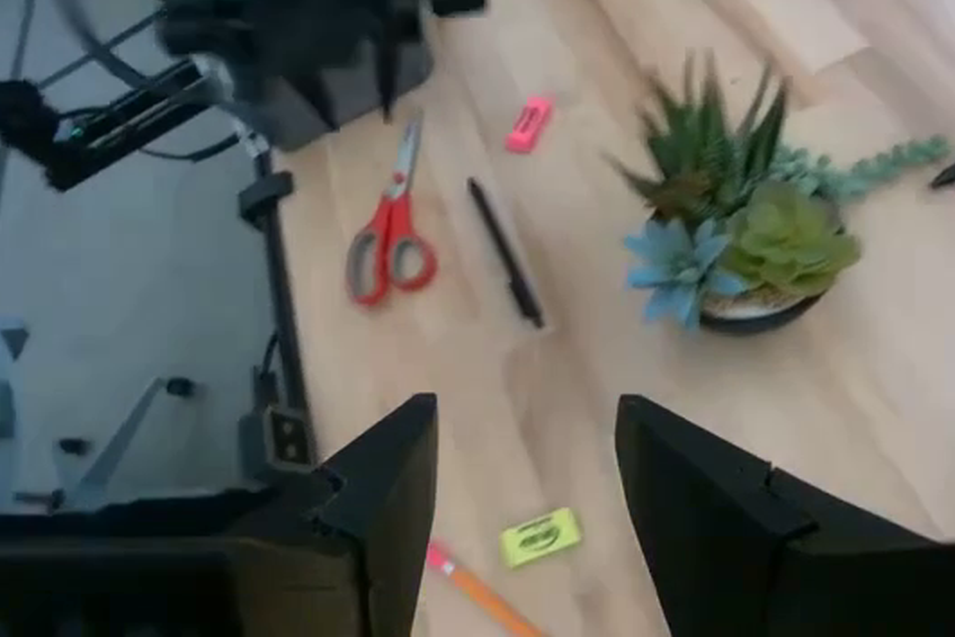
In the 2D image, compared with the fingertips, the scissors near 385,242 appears higher.
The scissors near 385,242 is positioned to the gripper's left.
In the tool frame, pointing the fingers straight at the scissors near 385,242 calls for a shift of 8.7 cm left and 5.4 cm down.
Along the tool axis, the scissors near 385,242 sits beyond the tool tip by 36.8 cm.
